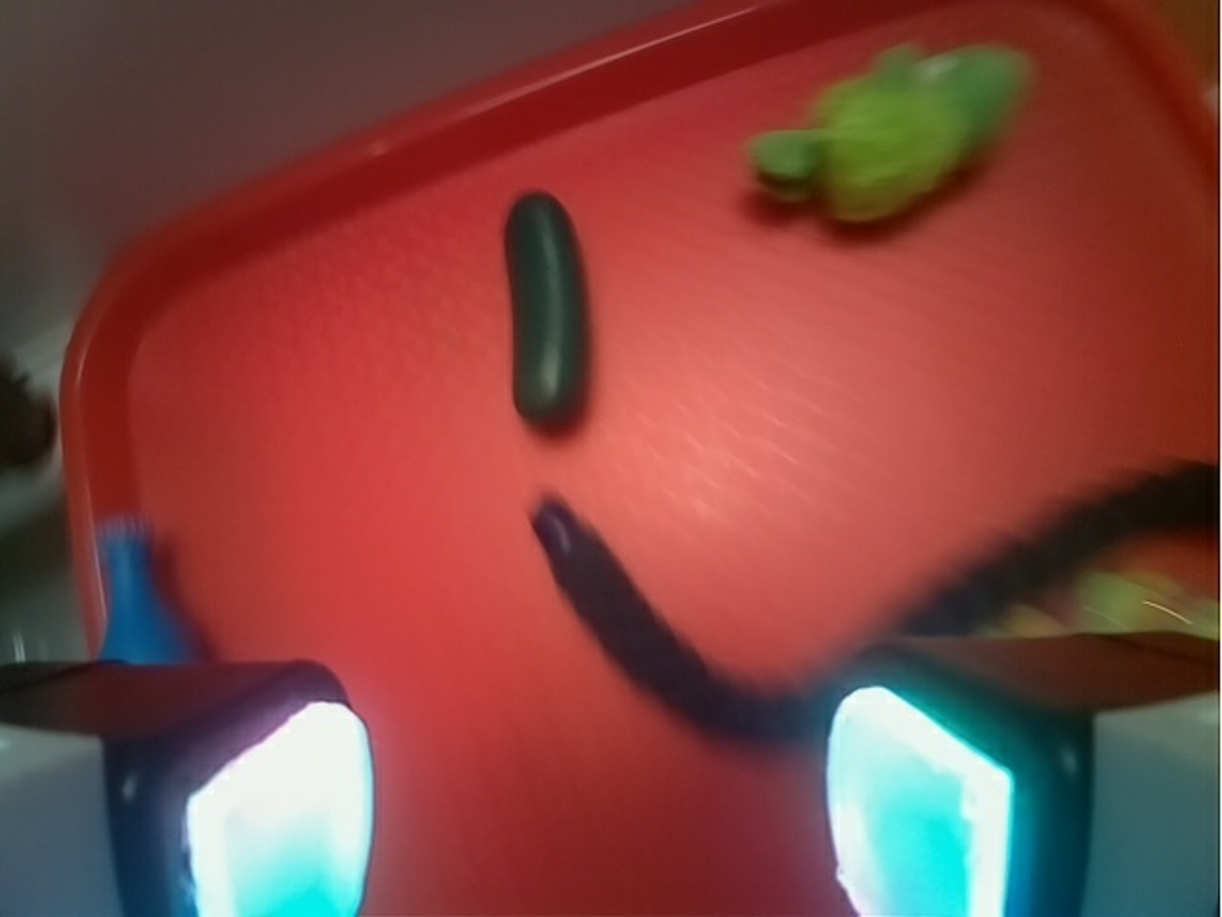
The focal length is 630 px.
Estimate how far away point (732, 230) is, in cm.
20.1
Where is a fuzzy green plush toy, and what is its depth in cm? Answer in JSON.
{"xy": [886, 123], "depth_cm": 16.9}
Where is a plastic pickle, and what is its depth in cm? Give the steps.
Pixel: (545, 306)
Edge pixels: (542, 193), (555, 429)
Size in the image = √((555 - 542)² + (429 - 193)²) = 236 px
Physical size ≈ 7.8 cm
Distance from the camera = focal length · physical size / size in the image = 630 · 7.8 / 236 = 20.8 cm
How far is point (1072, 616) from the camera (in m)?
0.167
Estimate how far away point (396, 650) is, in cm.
19.4
